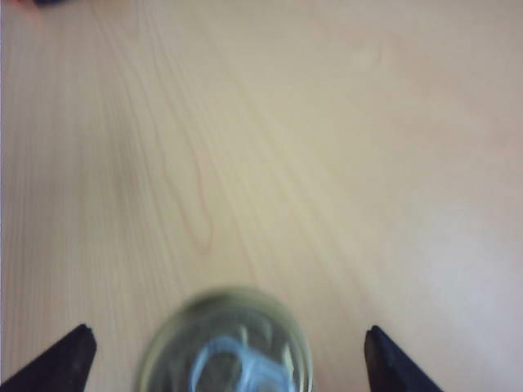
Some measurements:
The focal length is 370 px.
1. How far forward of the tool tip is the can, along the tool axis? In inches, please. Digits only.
2.5
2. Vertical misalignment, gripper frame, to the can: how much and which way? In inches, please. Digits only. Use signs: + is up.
-3.3
